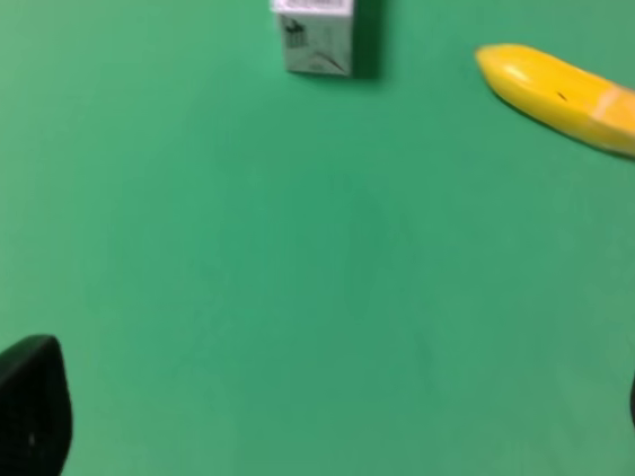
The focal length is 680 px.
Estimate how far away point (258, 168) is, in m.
0.40
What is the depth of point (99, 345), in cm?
36.0
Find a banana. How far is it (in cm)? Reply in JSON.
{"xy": [582, 104], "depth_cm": 38.6}
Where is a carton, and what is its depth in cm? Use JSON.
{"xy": [317, 1], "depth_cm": 36.7}
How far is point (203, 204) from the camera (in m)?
0.39
